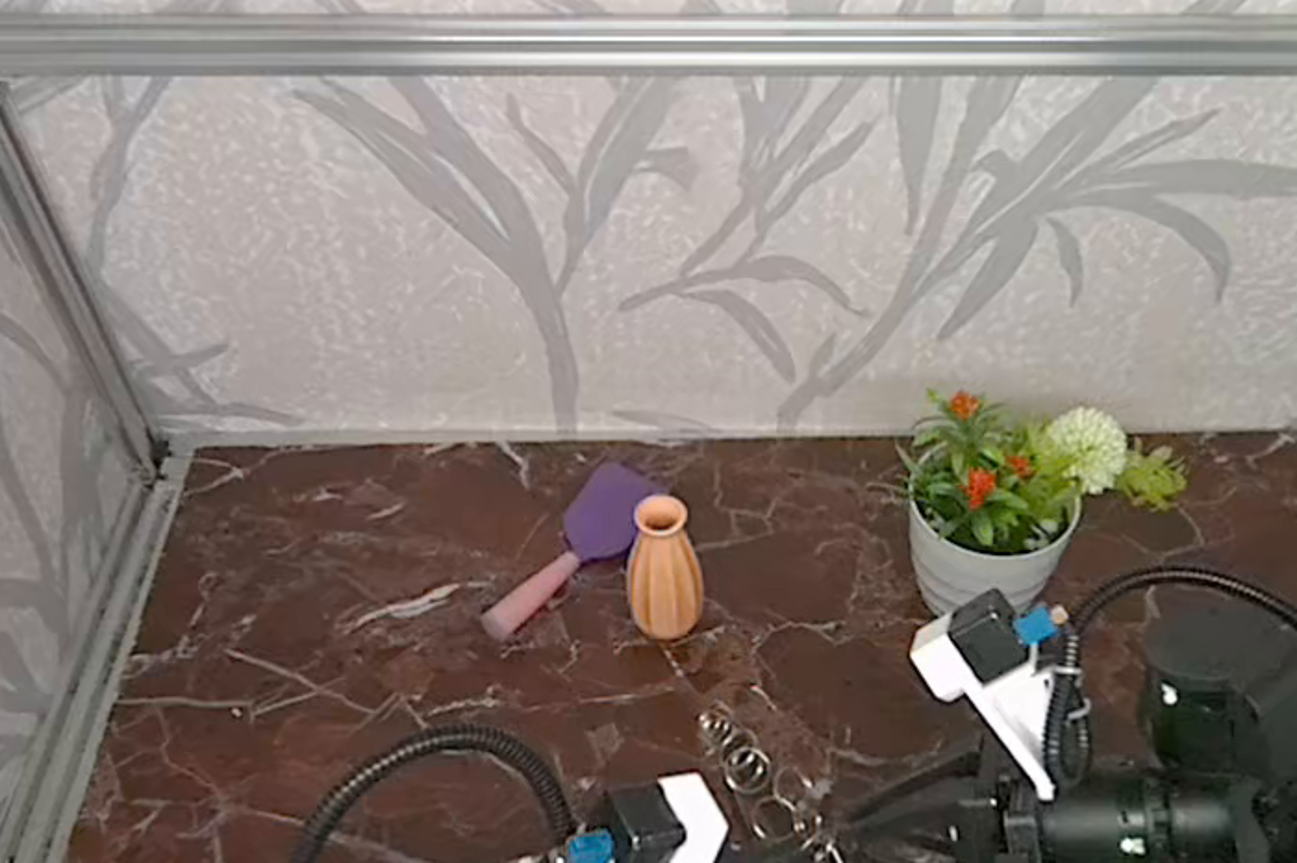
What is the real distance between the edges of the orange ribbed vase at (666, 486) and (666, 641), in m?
0.126
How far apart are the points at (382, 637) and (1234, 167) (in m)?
0.769
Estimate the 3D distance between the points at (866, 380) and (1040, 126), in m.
0.278
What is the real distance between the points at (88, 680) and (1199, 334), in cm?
98.3
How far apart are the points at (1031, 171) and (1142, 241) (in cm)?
12.5
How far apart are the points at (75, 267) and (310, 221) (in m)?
0.194
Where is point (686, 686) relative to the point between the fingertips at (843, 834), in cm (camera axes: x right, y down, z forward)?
-9.2, -3.7, 39.6
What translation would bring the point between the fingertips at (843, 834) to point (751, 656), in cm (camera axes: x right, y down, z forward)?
-4.1, -6.0, 41.3
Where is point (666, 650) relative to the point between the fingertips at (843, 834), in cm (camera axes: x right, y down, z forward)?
-10.9, -6.4, 41.5
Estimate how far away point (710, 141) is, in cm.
104.8
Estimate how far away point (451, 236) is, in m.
1.106
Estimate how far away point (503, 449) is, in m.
1.233
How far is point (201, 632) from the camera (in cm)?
110.2
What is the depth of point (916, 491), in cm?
103.6
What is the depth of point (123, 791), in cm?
100.8
